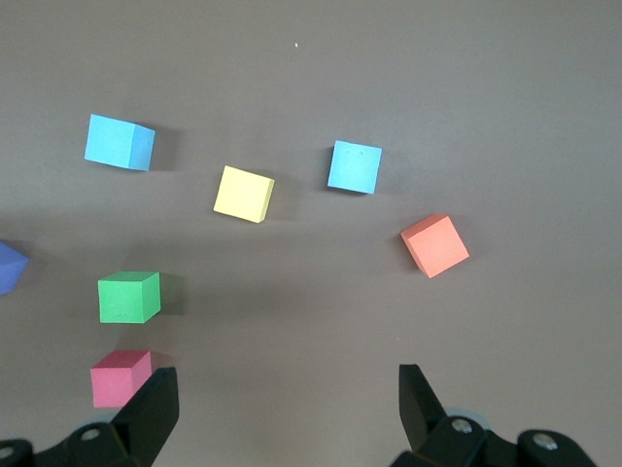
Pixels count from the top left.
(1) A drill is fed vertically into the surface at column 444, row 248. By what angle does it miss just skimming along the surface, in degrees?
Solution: Approx. 87 deg.
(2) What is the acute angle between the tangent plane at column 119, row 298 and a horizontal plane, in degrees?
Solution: Approx. 1 deg.
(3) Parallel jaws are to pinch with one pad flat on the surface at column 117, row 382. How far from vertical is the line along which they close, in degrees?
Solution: Approx. 1 deg.
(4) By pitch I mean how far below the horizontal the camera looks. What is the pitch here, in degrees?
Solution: Approx. 83 deg.
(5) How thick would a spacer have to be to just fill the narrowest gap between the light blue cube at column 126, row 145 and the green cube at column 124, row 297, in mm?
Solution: Approx. 145 millimetres.
